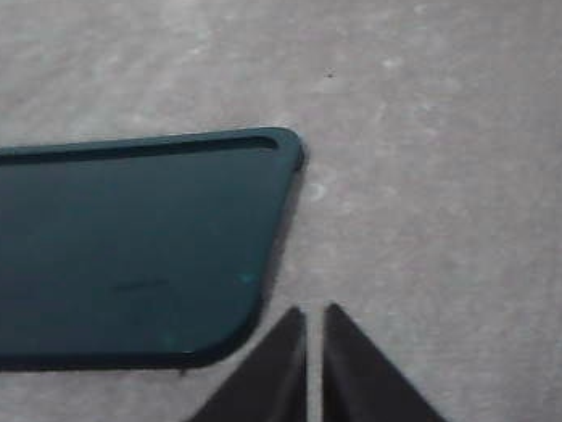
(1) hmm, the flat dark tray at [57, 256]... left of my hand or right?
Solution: left
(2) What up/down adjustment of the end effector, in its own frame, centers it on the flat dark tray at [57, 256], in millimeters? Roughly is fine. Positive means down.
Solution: 100
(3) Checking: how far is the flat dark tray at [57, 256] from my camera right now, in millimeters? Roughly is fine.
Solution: 350
